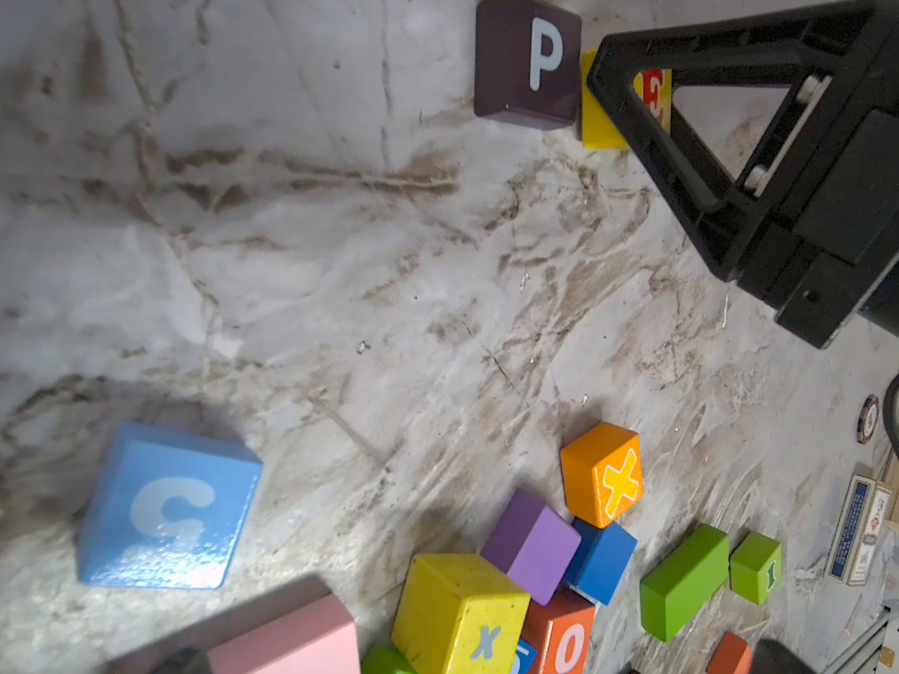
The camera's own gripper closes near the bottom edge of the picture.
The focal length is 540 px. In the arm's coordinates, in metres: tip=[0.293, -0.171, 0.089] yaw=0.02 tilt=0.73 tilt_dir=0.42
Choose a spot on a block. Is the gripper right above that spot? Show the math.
Block: pixel (176, 489)
Going straight down, the gripper lands at: (303, 503)
Error right in the picture ≈ -0.034 m
Error up in the picture ≈ 0.019 m
Picture right, in the arm's axes = (cos(yaw), sin(yaw)) = (cos(0.02), sin(0.02)) = (1.000, 0.020)
Picture up, in the arm's axes = (-sin(yaw), cos(yaw)) = (-0.020, 1.000)
Move = error right × picture right + error up × picture up = -0.034 × (1.000, 0.020) + 0.019 × (-0.020, 1.000) = (-0.034, 0.018) m
New position = tip + move = (0.293, -0.171) + (-0.034, 0.018) = (0.259, -0.153) m
Length of the move = √((-0.034)² + 0.018²) = 0.038 m
Lined up (within 0.02 m)? 0.038 ≥ 0.02, so no
